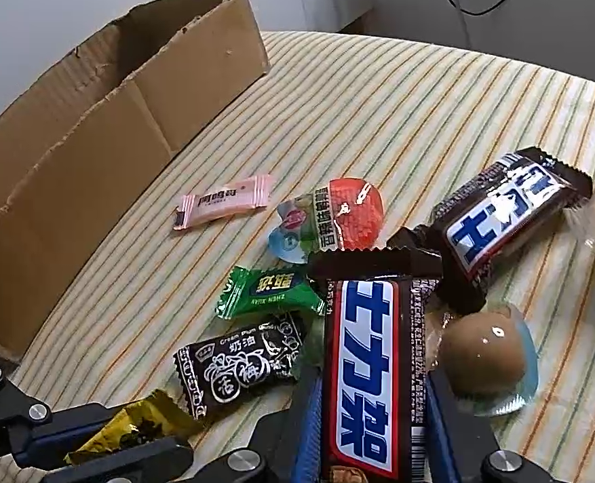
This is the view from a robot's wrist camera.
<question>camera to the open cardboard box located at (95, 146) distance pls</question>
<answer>Roughly 19.0 centimeters from the viewpoint.</answer>
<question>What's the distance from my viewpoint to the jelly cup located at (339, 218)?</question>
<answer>Its depth is about 15.3 centimeters.</answer>
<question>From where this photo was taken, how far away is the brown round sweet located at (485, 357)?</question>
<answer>Approximately 10.7 centimeters.</answer>
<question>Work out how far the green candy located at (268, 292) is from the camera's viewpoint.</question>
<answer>Maybe 15.2 centimeters.</answer>
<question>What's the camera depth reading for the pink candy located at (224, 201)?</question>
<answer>I'd estimate 19.6 centimeters.</answer>
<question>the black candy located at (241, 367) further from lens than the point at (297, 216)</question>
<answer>No.</answer>
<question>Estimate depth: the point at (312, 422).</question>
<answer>Somewhere near 9.3 centimeters.</answer>
